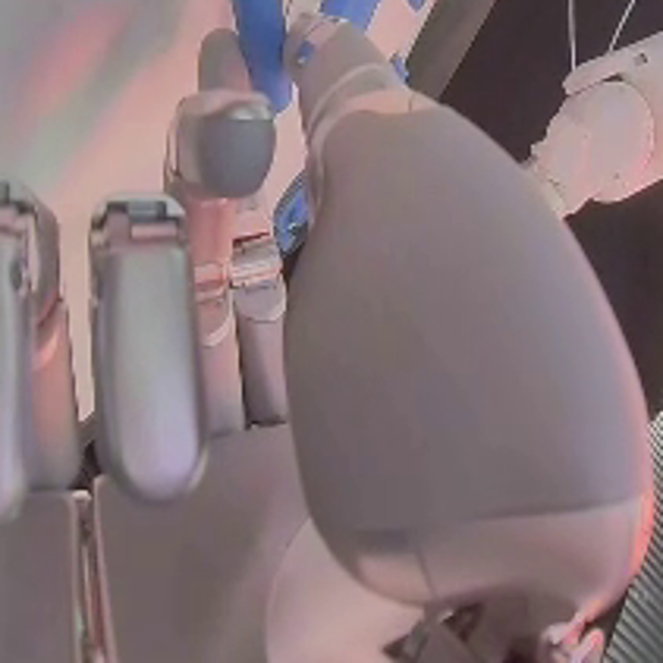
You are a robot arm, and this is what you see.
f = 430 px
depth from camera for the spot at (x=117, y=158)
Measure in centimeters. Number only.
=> 14.7
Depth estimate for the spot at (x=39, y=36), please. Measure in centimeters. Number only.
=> 8.4
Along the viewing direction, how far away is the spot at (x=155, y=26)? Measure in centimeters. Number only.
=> 11.5
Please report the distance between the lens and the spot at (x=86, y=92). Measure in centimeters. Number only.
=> 11.1
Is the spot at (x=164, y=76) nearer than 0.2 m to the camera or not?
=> Yes.
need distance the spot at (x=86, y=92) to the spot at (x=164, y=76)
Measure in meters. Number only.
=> 0.034
